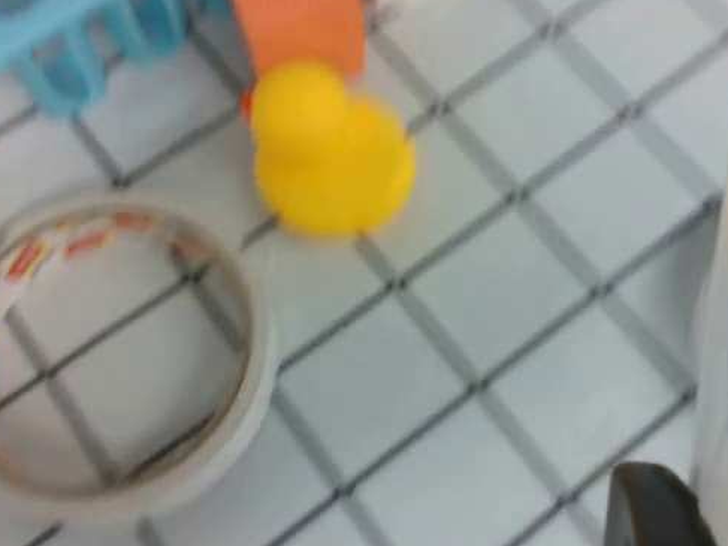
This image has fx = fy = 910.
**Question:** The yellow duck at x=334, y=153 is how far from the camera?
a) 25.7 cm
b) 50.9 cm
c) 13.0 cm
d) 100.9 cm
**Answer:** a)

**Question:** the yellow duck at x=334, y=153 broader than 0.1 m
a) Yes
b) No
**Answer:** b)

